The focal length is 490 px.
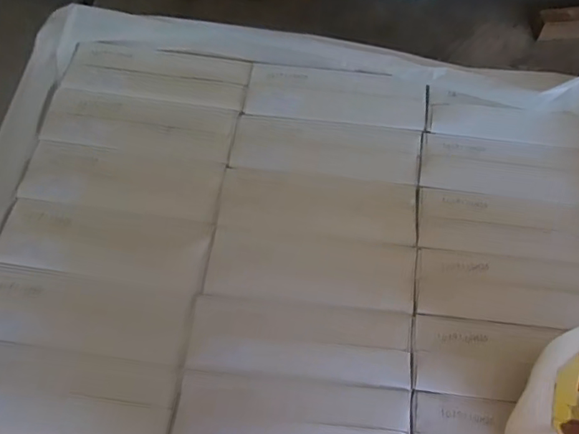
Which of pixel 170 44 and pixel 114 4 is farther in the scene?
pixel 114 4

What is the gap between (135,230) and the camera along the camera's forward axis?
796 mm

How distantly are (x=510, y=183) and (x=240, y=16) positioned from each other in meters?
1.577

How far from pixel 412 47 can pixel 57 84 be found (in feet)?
5.124

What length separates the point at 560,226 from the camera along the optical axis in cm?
73.7

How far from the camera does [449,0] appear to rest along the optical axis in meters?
2.038

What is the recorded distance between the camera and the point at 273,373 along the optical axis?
691 mm

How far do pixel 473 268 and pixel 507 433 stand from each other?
0.796 feet

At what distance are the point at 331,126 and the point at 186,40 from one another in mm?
312

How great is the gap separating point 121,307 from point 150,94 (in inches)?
14.36

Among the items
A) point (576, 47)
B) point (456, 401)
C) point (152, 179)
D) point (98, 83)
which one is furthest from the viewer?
point (576, 47)

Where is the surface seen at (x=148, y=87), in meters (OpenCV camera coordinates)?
(-0.240, -0.220, 0.891)

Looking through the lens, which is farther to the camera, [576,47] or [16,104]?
[576,47]

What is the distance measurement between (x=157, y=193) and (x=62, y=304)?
22.1 cm

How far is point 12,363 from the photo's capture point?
0.720m

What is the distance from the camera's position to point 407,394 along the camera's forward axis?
0.646 m

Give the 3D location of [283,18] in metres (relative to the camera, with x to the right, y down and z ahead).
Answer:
(-0.017, -0.793, 2.066)

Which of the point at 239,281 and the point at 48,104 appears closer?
the point at 239,281

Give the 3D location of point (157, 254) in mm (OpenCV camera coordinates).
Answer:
(-210, 64, 805)

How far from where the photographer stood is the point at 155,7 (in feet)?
6.849

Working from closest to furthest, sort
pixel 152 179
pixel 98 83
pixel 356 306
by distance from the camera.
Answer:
pixel 356 306 < pixel 152 179 < pixel 98 83

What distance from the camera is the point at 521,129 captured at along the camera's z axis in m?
0.801

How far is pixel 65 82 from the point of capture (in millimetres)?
896
